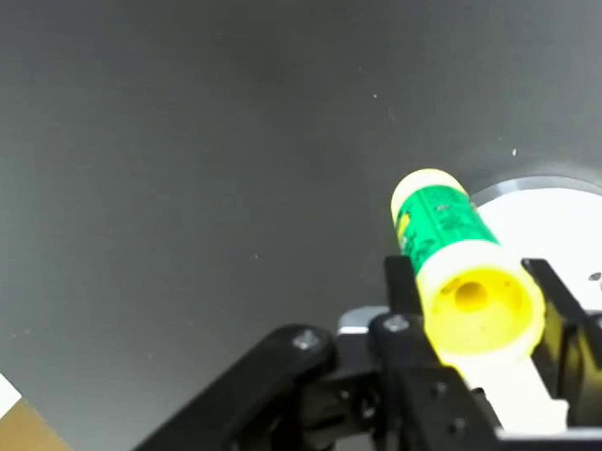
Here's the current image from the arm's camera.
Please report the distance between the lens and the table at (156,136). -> Approximately 347 millimeters.
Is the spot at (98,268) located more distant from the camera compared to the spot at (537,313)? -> Yes.
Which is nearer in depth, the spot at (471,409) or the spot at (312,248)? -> The spot at (471,409).
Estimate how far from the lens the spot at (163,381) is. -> Approximately 424 millimeters.
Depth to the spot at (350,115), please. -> Approximately 327 millimeters.
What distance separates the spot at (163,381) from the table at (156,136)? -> Approximately 172 millimeters.
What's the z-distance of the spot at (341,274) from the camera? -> Approximately 369 millimeters.
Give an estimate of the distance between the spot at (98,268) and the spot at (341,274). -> Approximately 149 millimeters.
